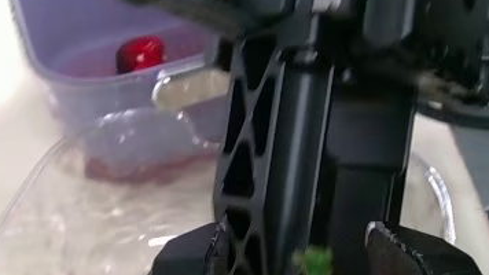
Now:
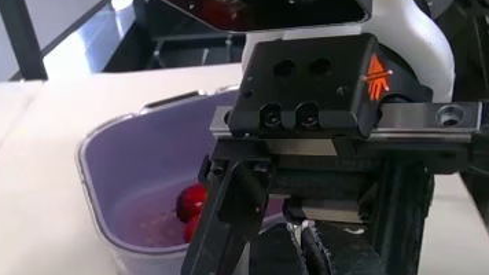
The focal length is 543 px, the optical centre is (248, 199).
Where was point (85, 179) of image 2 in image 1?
[17, 16]
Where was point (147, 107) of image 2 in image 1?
out of view
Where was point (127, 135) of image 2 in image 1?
out of view
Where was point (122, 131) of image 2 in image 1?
out of view
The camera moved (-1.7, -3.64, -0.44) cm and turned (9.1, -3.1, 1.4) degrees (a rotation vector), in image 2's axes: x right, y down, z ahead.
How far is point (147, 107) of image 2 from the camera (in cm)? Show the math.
Match in image 1: out of view, so can't triangulate
Depth by eye ≈ 37.0 cm
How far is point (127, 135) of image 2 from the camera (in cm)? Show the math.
Match in image 1: out of view, so can't triangulate
Depth by eye ≈ 36.5 cm
